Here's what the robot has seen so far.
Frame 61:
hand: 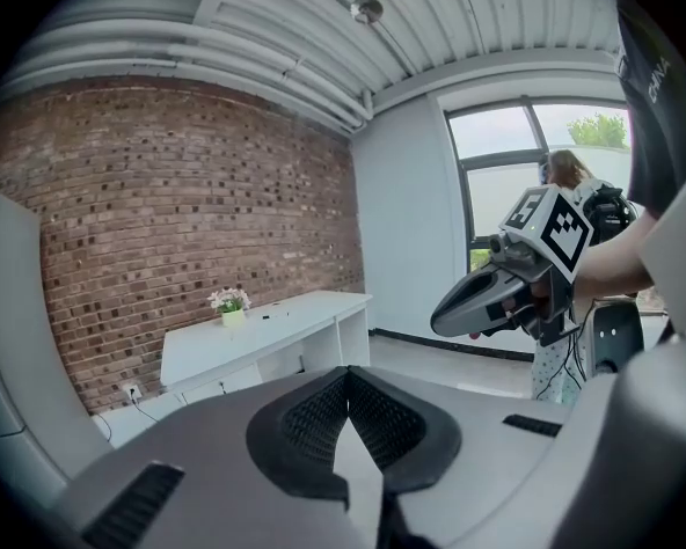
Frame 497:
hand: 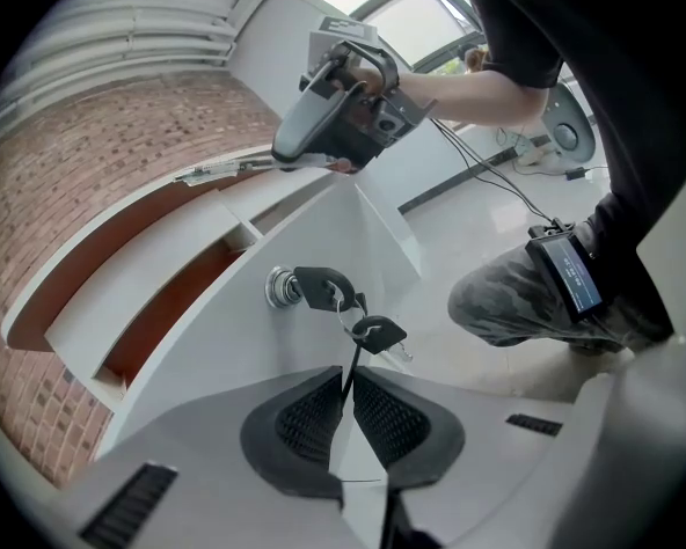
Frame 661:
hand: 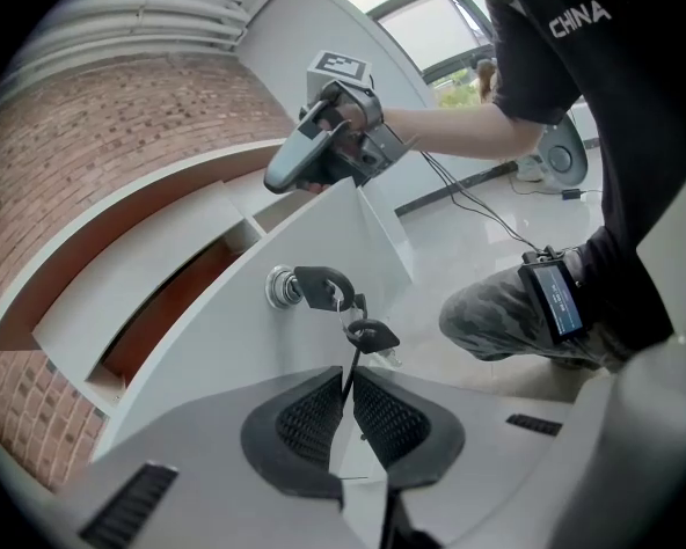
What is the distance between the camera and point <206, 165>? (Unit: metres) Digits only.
0.2

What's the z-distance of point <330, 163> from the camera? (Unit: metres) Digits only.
0.2

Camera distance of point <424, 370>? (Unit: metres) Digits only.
0.5

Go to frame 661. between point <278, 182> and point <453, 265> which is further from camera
point <453, 265>

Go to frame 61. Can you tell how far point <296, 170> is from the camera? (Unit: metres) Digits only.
1.5

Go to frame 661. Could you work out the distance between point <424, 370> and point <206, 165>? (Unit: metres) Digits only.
0.7

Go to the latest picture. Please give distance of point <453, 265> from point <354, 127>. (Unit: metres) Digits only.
0.9

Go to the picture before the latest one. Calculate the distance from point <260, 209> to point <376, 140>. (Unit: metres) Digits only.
0.3

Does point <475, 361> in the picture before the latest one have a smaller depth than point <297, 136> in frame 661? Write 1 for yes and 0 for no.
0

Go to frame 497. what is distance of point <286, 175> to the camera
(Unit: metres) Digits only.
0.4

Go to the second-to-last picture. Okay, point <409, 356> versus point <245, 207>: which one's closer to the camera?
point <245, 207>

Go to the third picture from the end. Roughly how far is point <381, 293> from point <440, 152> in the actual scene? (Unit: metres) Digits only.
1.7

